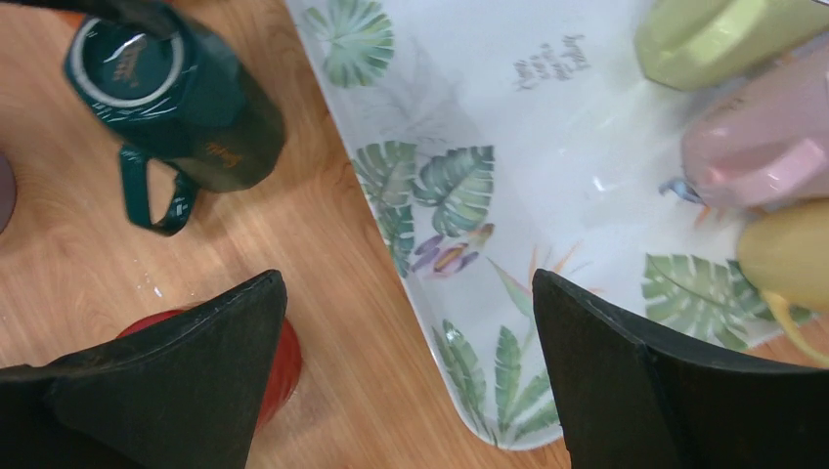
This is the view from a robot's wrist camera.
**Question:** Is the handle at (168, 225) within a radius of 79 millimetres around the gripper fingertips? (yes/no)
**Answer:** no

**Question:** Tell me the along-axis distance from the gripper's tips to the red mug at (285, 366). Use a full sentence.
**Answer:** The along-axis distance from the fingertips to the red mug at (285, 366) works out to 16 millimetres.

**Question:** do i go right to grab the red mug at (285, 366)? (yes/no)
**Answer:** no

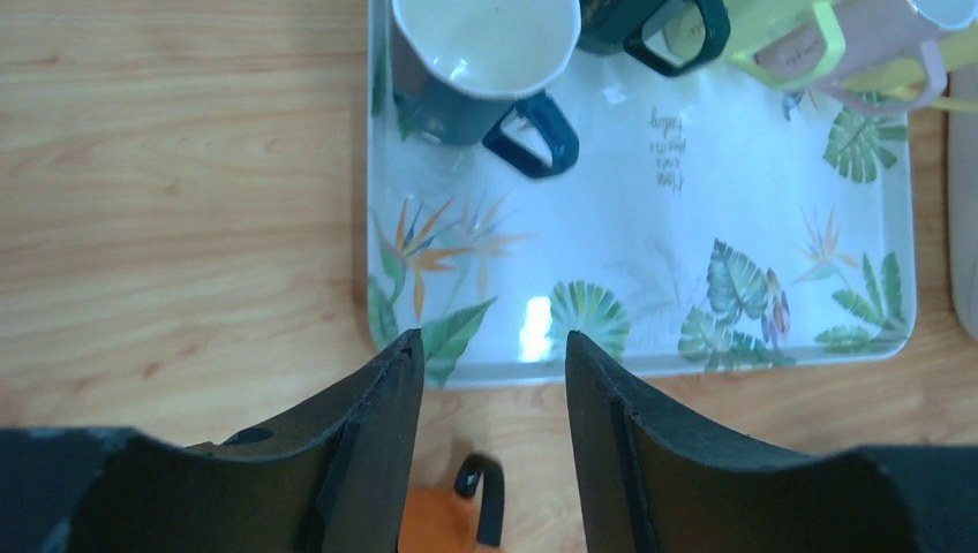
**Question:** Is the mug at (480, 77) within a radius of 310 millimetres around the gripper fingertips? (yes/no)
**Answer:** yes

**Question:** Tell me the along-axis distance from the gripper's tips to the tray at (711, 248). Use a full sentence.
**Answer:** The along-axis distance from the fingertips to the tray at (711, 248) works out to 173 millimetres.

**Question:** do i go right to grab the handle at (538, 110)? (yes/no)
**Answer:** yes

